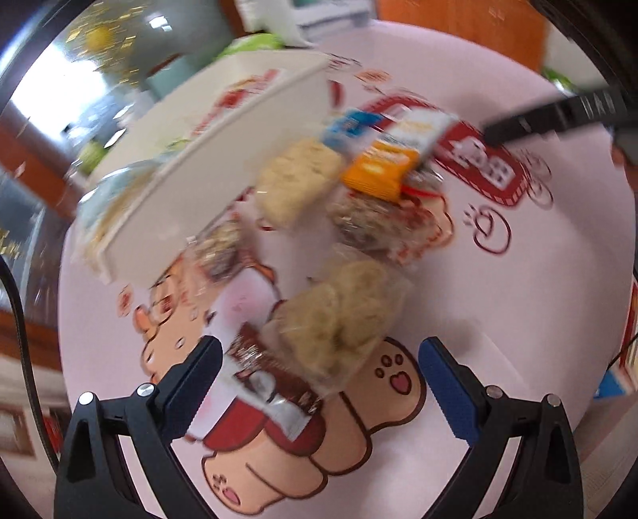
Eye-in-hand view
Tell me how far into the scene point x=267, y=75 sits, measured from the camera.

8.7in

What is the distance between the camera and point x=269, y=459?

5.6in

Along the viewing direction, how far away is point x=136, y=154?

11.1in

Does point x=234, y=371 appear deeper in the image than point x=192, y=203? (Y/N)

N

What's the camera's distance to point x=386, y=237?

6.0in

Judging from the image, how far is point x=192, y=203 from point x=267, y=75?

7.1in

Depth estimate for point x=236, y=231, please.

7.2in

Distance, point x=136, y=154 to point x=386, y=237?

15.6in

